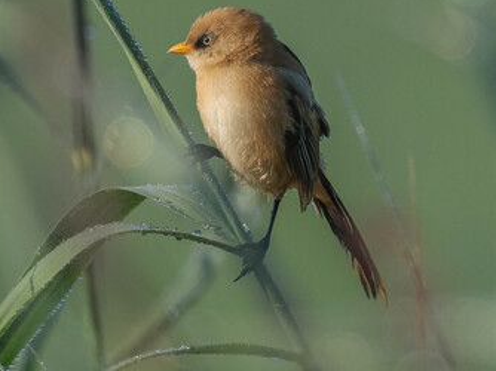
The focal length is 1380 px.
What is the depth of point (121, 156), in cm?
51.0
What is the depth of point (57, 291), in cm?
38.1
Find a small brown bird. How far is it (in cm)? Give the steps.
Location: (266, 123)
Endpoints: (207, 14), (385, 301)
Apparent size = sqrt((385 - 207)^2 + (301 - 14)^2) = 338 px
Physical size: about 13.3 cm
Distance from the camera = focal length * physical size / apparent size = 1380 * 13.3 / 338 = 54.3 cm
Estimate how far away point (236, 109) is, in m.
0.54
